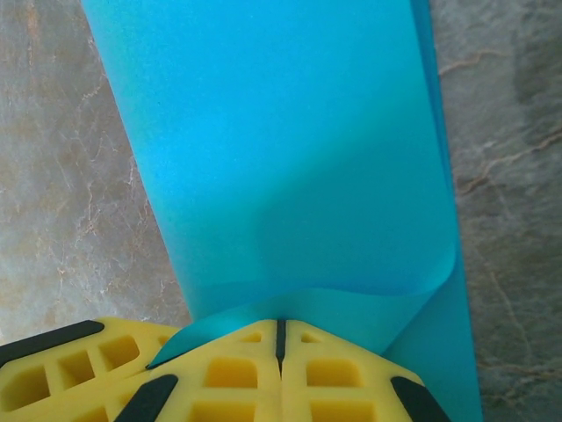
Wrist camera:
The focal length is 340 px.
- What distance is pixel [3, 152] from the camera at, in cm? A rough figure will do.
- about 23 cm
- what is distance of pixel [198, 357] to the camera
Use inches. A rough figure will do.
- about 3 in
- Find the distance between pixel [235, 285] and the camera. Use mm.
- about 102 mm
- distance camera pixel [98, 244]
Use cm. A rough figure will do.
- about 17 cm
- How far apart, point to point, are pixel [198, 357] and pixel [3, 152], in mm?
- about 247 mm
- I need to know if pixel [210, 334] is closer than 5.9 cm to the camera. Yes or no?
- no
